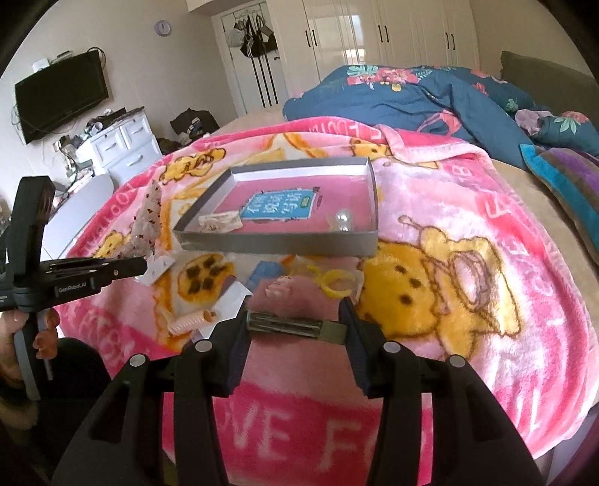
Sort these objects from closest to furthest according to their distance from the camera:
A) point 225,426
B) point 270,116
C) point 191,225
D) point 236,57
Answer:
1. point 225,426
2. point 191,225
3. point 270,116
4. point 236,57

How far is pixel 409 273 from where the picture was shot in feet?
0.785

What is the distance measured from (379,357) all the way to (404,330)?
0.145m

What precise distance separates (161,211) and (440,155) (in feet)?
2.130

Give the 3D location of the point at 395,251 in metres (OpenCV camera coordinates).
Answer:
(0.122, 0.007, 0.269)

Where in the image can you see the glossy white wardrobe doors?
(374,45)

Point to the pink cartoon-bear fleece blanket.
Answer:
(468,232)

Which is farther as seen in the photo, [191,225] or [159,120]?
[159,120]

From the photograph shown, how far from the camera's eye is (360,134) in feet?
1.712

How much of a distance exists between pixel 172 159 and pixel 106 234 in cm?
35.4

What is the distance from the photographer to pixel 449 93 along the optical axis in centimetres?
41.9

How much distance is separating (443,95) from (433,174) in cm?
31.5

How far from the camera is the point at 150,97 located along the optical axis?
1.525m

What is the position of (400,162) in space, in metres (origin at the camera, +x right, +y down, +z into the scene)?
(0.215, -0.173, 0.423)

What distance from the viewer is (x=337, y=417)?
0.144 metres

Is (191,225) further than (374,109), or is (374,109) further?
(374,109)

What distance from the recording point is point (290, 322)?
0.310 feet

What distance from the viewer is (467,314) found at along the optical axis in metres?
0.180

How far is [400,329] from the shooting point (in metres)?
0.191
